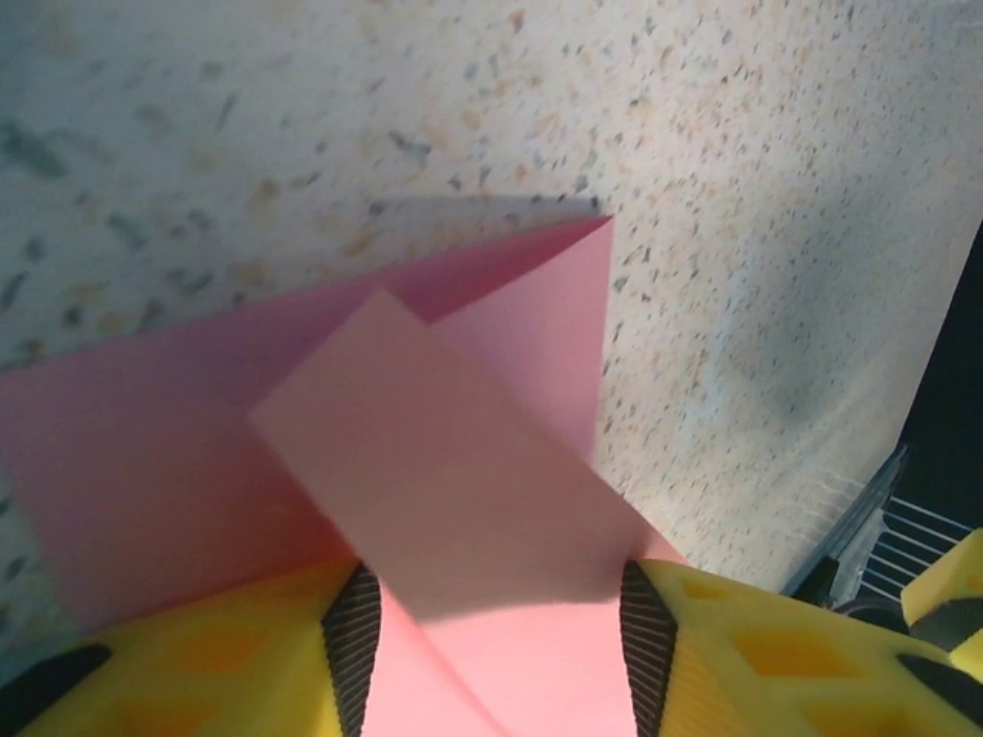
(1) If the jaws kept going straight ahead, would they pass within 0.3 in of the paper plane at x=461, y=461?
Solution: No
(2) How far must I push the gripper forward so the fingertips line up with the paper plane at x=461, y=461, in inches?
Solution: Close to 0.4 in.
